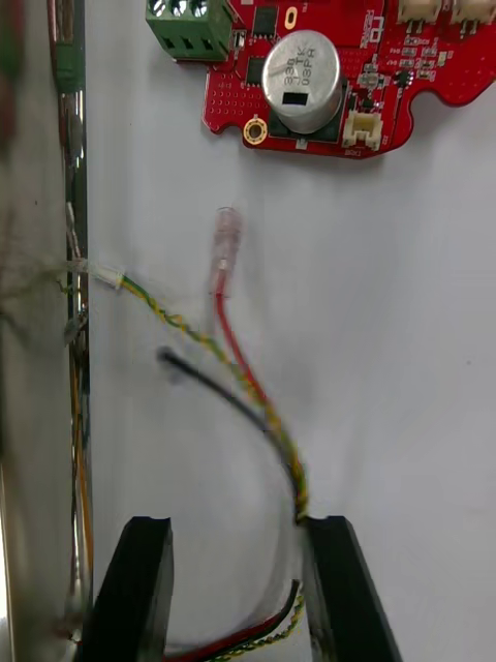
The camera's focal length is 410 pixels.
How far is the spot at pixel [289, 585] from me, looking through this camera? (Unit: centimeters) ~13.8cm.
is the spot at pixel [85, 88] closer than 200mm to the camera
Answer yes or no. Yes.
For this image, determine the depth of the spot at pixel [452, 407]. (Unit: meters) ~0.118m.
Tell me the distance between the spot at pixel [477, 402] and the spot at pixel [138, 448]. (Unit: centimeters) ~10.4cm.
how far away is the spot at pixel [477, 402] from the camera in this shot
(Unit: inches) ~4.6in.
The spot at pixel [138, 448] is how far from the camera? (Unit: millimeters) ~132mm.
